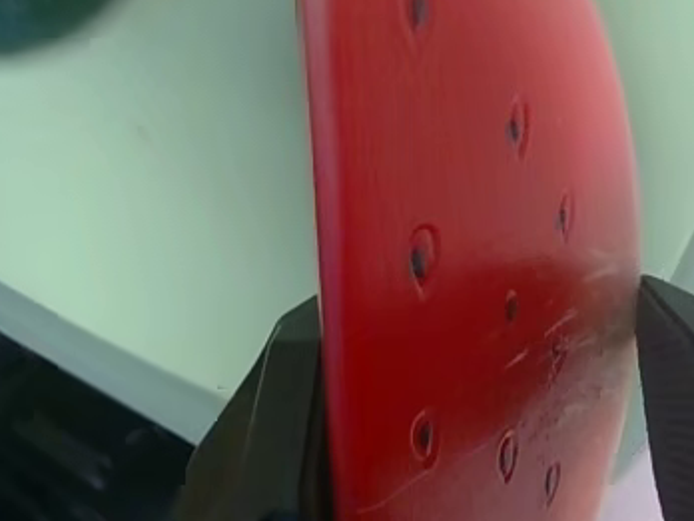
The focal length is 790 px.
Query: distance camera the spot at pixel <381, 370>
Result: 0.086 meters
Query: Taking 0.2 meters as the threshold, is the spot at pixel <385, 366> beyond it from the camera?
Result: no
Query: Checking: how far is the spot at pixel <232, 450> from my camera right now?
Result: 0.092 meters
